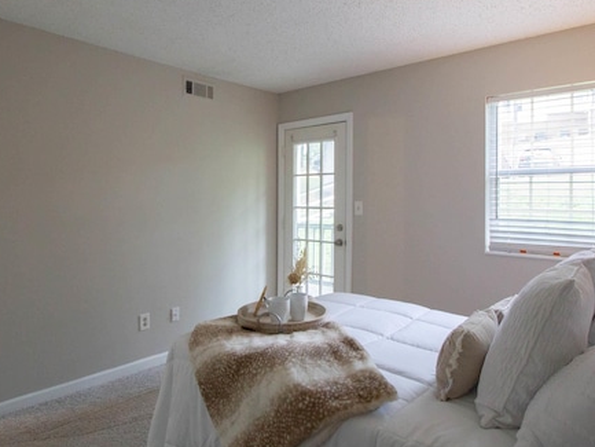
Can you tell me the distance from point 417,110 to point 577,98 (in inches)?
42.3

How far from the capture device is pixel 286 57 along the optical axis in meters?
3.26

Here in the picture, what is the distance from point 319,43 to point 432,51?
2.85 ft

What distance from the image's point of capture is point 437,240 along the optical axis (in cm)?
333

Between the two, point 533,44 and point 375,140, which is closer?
point 533,44

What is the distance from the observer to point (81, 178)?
9.58 ft

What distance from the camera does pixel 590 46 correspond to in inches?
105

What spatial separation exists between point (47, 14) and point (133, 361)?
8.16 ft

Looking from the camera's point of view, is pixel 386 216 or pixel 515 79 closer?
pixel 515 79

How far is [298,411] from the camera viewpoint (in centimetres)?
127

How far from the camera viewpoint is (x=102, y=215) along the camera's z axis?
3.04 metres

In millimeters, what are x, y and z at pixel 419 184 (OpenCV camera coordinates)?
(987, -315, 3408)

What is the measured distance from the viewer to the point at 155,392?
2.92 meters

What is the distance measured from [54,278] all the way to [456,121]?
311cm

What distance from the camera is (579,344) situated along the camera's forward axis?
1163 millimetres

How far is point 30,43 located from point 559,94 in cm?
352

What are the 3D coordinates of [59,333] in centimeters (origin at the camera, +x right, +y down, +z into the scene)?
(-163, 75, 286)

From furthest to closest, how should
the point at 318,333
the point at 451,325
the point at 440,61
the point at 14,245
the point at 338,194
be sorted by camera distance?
the point at 338,194, the point at 440,61, the point at 14,245, the point at 451,325, the point at 318,333

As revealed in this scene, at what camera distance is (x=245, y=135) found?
405 centimetres

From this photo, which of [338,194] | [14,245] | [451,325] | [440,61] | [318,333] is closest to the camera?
[318,333]

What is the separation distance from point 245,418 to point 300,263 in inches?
37.7

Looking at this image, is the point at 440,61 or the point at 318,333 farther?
the point at 440,61

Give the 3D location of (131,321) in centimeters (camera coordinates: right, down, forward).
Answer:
(-129, 75, 325)
